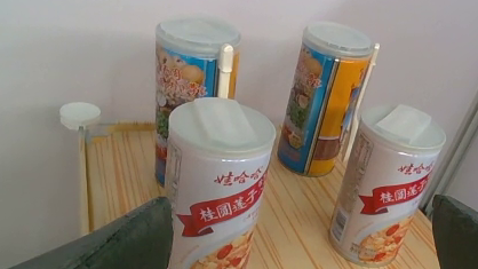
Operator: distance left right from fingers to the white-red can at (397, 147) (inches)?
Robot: right: 2.6 inches
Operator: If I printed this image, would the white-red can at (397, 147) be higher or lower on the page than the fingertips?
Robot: higher
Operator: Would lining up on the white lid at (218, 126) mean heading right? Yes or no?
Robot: no
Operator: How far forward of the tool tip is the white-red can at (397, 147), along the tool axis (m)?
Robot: 0.124 metres
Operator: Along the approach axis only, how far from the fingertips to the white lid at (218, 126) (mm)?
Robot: 104 millimetres
